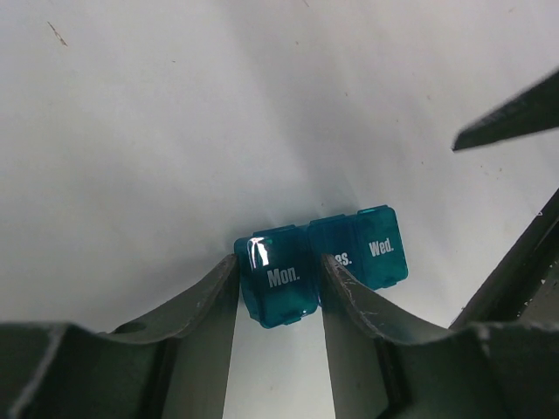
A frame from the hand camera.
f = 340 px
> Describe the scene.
Two black gripper fingers reach toward a row of blue, day-labelled pill compartments on a pale, lightly marked surface. A dark pointed object and another dark shape come in from the right side.
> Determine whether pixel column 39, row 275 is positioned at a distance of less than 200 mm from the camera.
yes
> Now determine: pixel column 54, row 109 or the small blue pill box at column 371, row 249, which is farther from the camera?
the small blue pill box at column 371, row 249
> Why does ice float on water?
Ice is less dense than liquid water because water expands as it freezes.
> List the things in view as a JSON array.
["blue pill box compartments with day labels", "black gripper fingers", "pale surface", "dark pointed object", "dark object at the right edge"]
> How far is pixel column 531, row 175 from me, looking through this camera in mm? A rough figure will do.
~295 mm
